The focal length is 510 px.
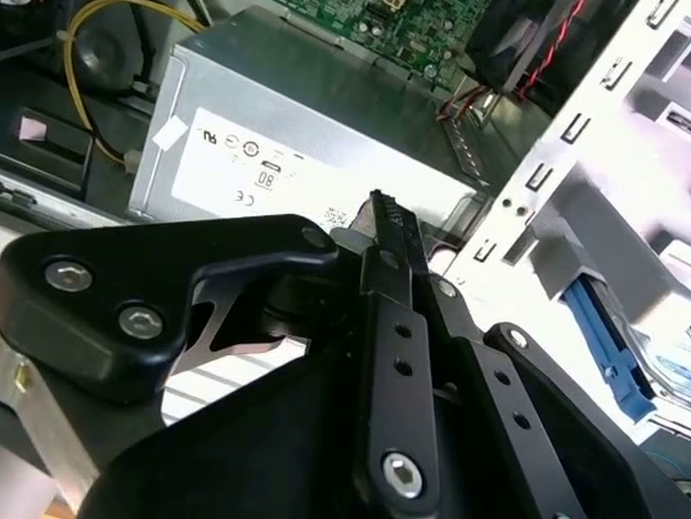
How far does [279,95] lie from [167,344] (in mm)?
145

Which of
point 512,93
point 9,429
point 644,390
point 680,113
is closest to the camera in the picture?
point 9,429

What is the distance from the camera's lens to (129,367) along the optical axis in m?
0.069

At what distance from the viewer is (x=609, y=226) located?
1.076ft

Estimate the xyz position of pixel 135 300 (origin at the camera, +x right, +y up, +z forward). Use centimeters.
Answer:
(-3.2, -0.6, 7.7)

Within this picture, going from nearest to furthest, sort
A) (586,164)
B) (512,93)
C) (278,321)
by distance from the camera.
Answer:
(278,321) < (512,93) < (586,164)

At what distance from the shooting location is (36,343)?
72mm

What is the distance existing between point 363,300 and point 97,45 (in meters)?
0.320

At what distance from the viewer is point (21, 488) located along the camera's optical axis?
0.381m

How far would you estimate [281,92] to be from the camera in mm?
198

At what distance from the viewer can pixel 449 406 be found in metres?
0.091

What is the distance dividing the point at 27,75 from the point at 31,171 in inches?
5.59

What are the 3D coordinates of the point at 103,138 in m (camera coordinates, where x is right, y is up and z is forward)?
(-0.137, 0.068, 0.287)

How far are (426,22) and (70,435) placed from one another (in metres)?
0.305

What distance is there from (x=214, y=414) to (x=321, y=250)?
49 millimetres

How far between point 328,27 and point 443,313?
0.256m

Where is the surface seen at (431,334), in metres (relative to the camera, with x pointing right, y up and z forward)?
(0.019, -0.016, 0.110)

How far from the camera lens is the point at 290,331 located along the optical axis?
0.362 ft

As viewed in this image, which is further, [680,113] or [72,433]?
[680,113]

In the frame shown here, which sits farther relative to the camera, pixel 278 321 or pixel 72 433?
pixel 278 321

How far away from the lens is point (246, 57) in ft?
0.711

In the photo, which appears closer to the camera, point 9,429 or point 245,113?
point 9,429

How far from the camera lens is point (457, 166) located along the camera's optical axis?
230 millimetres
